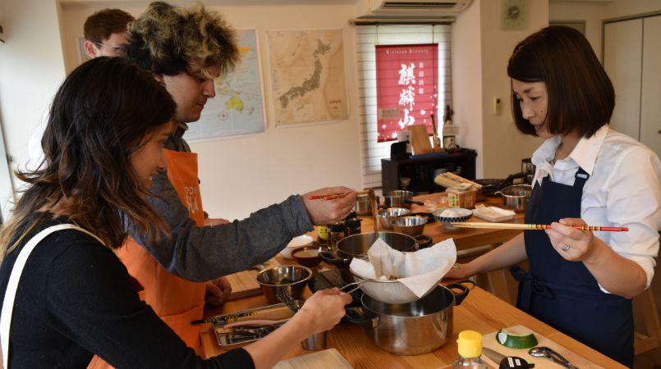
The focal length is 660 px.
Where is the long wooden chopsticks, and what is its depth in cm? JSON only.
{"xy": [532, 226], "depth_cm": 140.7}
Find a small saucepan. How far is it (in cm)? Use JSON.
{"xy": [410, 321], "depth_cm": 138.6}
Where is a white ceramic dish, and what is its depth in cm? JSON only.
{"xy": [450, 219], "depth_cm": 228.4}
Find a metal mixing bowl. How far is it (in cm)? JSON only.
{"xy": [283, 281], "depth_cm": 172.2}
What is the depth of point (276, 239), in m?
1.477
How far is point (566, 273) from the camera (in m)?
1.605
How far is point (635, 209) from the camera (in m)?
1.447
